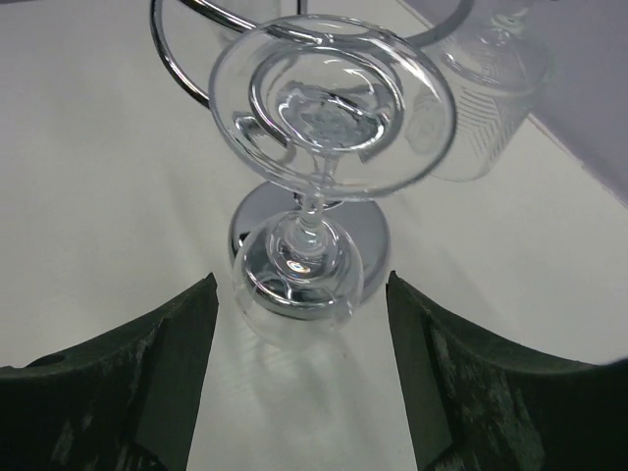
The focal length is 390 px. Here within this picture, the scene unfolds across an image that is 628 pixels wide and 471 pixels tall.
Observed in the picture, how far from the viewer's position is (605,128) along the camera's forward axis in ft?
1.380

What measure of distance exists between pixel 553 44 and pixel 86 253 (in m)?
0.546

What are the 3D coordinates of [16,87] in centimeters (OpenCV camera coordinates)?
(-35.9, -17.9, 45.4)

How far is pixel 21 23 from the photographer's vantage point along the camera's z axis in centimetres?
53.2

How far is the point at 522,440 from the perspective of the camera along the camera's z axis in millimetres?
56

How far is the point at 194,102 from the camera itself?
461mm

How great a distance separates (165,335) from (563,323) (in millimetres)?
344

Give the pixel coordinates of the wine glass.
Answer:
(333,103)

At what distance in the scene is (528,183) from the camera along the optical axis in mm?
421

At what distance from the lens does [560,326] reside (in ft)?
1.070

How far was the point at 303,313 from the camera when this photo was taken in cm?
31.5

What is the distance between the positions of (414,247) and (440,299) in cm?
5.5

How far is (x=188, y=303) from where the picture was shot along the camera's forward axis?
4.63 inches

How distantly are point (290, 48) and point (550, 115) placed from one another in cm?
48.1

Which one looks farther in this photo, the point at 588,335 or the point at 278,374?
the point at 588,335

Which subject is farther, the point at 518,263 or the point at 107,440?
the point at 518,263

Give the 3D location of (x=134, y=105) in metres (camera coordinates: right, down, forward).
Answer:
(-0.214, -0.155, 0.450)

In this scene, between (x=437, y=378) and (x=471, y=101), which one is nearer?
(x=437, y=378)
